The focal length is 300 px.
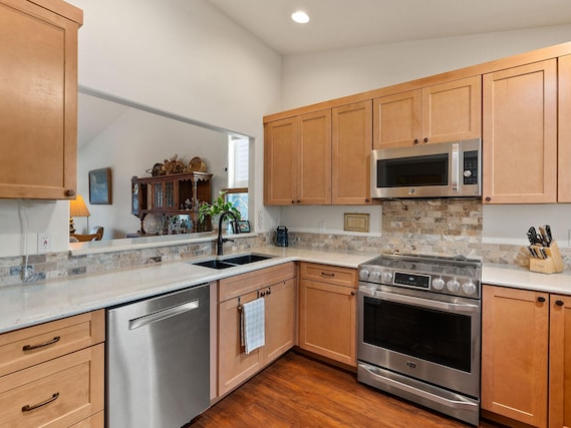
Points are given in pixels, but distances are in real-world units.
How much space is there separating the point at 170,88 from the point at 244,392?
7.88 ft

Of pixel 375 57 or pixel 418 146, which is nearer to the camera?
pixel 418 146

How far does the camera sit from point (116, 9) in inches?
78.0

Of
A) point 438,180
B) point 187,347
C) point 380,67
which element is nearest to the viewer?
point 187,347

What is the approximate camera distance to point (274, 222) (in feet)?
11.6

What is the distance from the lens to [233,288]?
2080 mm

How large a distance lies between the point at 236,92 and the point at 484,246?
2600 mm

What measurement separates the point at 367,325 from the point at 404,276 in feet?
1.65

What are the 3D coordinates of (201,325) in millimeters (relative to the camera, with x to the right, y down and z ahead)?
(-526, 692, 1838)

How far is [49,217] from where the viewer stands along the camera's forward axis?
1.70 m

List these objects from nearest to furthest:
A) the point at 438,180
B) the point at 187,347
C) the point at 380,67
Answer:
the point at 187,347 → the point at 438,180 → the point at 380,67

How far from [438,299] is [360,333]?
0.66 m

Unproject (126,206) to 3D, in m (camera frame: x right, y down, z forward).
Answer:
(-1.86, -0.08, 3.43)

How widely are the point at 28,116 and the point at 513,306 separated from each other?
2816 millimetres

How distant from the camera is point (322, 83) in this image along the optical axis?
3.31m

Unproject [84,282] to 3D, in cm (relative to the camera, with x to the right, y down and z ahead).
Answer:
(-116, 39, 168)

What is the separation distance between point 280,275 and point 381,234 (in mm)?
1101

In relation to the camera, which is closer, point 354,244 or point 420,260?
point 420,260

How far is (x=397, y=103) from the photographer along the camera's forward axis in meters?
2.51

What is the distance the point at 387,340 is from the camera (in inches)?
88.5

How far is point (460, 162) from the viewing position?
87.2 inches

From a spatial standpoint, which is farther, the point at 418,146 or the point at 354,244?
the point at 354,244

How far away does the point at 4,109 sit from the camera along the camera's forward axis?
128 centimetres
